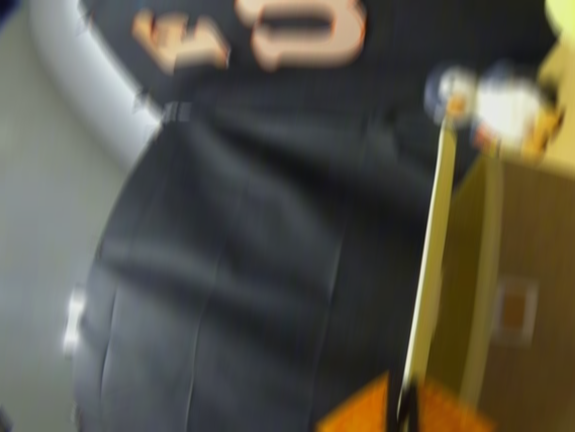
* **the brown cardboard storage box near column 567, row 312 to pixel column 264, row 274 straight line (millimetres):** 840
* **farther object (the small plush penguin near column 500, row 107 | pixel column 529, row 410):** small plush penguin near column 500, row 107
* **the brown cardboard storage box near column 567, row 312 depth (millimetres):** 141
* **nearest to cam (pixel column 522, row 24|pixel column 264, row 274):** pixel column 522, row 24
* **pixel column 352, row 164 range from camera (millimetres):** 994
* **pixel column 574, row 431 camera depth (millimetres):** 108
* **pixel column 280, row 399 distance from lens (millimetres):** 777
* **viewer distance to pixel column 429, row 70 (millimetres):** 707
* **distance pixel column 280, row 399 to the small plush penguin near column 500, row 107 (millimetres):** 913
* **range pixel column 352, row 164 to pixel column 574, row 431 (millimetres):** 952
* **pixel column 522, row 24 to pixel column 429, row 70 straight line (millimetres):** 291
